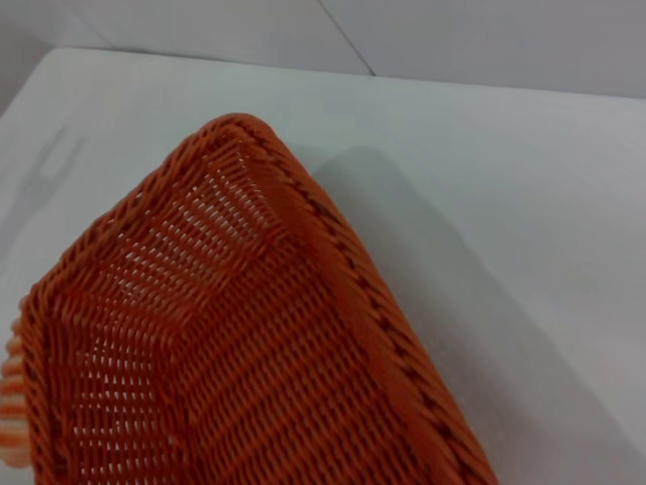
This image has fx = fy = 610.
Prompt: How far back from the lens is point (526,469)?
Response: ~27.8 cm

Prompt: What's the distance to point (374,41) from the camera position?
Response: ~41.1 cm

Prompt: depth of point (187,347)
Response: ~42.7 cm

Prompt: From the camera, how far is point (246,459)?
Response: ~35.7 cm

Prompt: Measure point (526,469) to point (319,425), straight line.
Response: ~11.4 cm

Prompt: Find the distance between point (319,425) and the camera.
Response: ~34.2 cm

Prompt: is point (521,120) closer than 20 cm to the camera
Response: no

